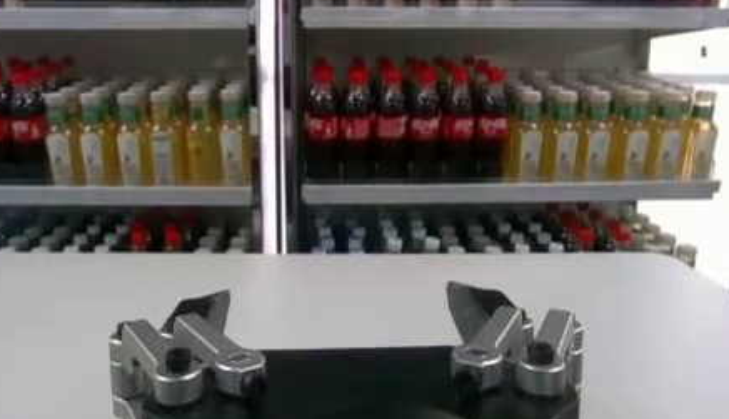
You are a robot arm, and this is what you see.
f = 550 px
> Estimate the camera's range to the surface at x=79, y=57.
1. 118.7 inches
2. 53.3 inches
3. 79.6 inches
2
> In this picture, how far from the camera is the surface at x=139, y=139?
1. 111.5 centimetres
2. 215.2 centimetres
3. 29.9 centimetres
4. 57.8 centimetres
1
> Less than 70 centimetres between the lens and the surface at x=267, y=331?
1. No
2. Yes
2
